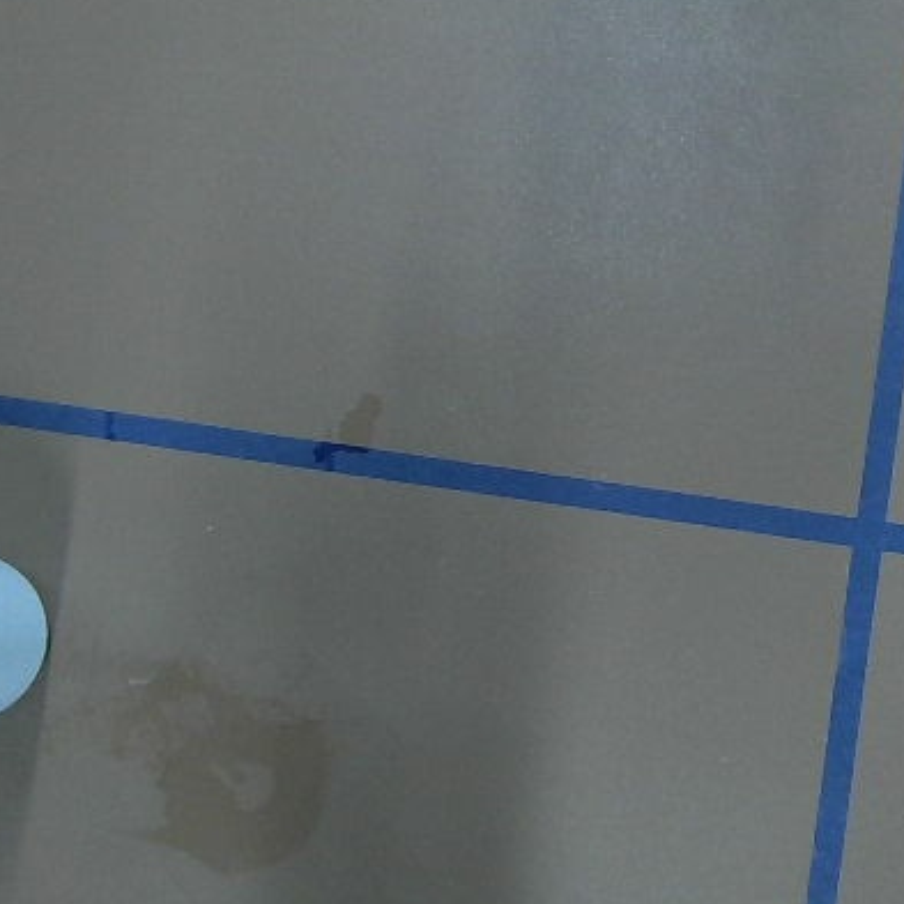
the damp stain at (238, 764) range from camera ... 36 centimeters
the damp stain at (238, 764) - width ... 8 centimeters
